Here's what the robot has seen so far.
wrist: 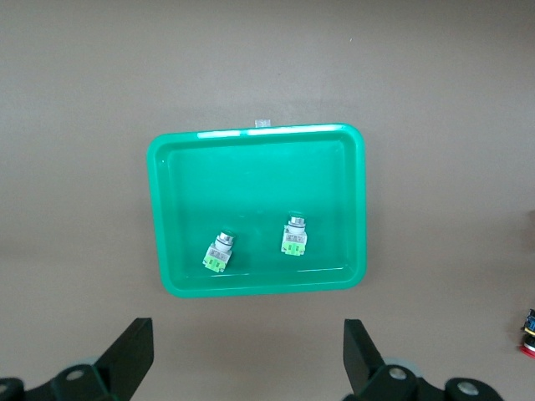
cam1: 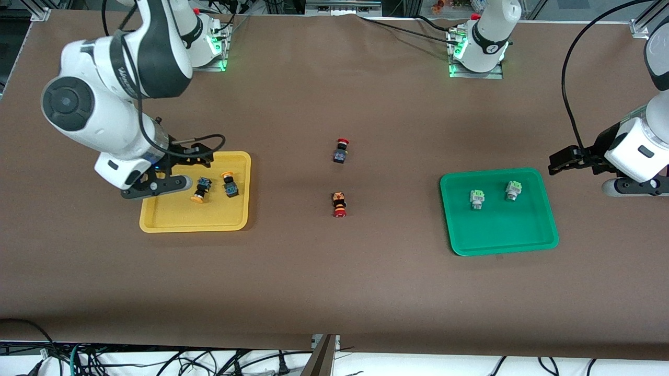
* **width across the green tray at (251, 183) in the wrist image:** 33.4 centimetres
